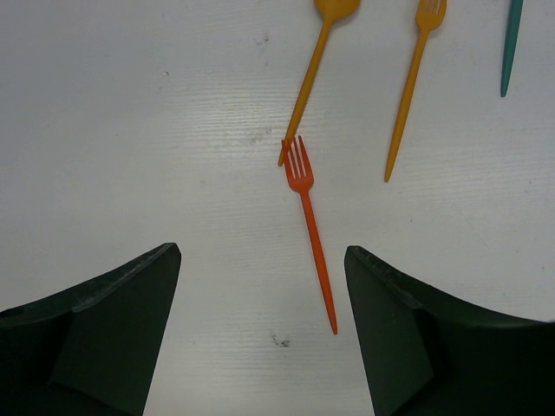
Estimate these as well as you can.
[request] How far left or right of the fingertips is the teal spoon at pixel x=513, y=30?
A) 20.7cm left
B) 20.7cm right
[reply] B
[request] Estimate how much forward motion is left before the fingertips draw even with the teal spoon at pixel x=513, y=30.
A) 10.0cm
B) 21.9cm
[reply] B
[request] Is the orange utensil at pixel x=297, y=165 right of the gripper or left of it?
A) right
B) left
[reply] A
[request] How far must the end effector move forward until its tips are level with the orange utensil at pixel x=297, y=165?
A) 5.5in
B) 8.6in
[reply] A
